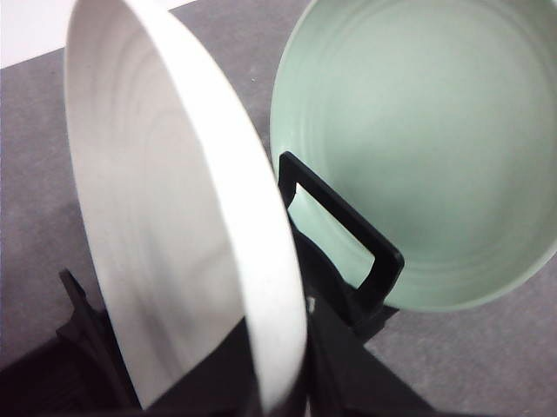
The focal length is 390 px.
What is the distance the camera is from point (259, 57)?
18.14 inches

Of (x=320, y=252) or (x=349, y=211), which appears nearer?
(x=349, y=211)

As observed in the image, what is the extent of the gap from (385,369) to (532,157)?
0.16 metres

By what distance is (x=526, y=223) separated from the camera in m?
0.20

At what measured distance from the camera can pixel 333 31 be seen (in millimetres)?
260

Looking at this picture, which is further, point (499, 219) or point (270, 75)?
point (270, 75)

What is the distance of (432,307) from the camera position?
23.0 cm

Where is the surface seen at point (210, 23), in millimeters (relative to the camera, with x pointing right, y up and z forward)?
(-102, 237, 508)

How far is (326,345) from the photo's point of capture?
0.297 ft

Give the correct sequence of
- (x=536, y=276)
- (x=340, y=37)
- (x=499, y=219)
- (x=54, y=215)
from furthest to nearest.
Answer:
(x=54, y=215)
(x=536, y=276)
(x=340, y=37)
(x=499, y=219)

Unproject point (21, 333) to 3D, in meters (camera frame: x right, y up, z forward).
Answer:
(-0.179, -0.084, 0.264)

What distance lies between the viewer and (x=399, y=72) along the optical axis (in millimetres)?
246

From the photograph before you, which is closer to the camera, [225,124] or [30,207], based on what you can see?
[225,124]

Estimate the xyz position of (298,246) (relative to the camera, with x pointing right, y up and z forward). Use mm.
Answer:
(6, -27, 282)

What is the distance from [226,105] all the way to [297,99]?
0.22 meters

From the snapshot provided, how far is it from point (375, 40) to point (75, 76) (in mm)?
173

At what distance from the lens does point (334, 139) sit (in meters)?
0.29

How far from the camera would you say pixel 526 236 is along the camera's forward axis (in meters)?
0.20

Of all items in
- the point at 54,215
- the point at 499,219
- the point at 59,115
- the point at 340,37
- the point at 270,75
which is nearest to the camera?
the point at 499,219

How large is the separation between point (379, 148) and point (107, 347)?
201 millimetres

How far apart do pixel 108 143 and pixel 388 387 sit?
0.18 metres

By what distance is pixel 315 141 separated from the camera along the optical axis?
29.8 cm

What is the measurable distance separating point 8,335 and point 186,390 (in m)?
0.26
